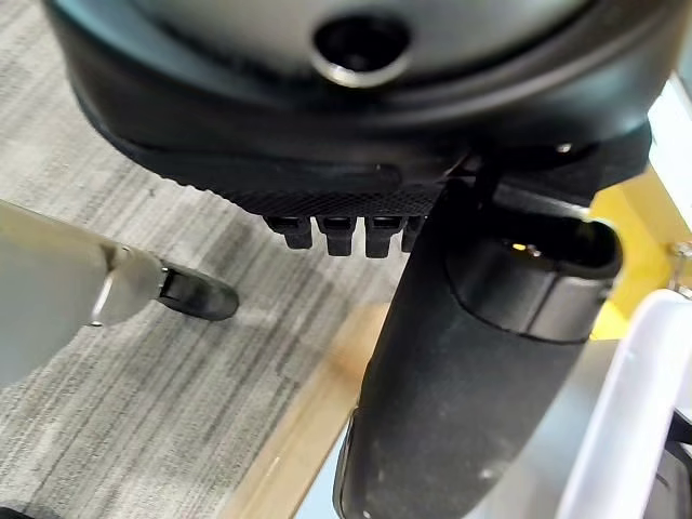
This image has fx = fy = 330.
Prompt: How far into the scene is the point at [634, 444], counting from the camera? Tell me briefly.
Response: 17.9 centimeters or so.

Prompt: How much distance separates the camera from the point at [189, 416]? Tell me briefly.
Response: 50.7 centimeters, roughly.

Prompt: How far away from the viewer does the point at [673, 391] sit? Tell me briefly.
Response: Close to 18.9 centimeters.

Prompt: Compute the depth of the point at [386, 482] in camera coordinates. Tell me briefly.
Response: That's 8.0 centimeters.

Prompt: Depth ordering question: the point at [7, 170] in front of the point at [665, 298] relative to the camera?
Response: no

